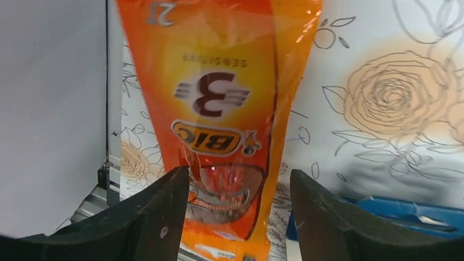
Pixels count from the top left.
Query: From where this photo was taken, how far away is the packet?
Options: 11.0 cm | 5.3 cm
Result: 11.0 cm
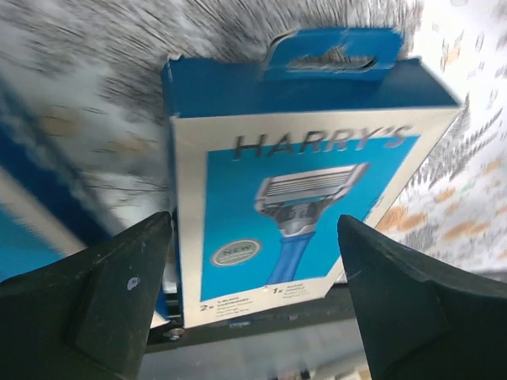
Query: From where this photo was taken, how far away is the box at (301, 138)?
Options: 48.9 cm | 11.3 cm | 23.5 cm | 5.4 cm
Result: 11.3 cm
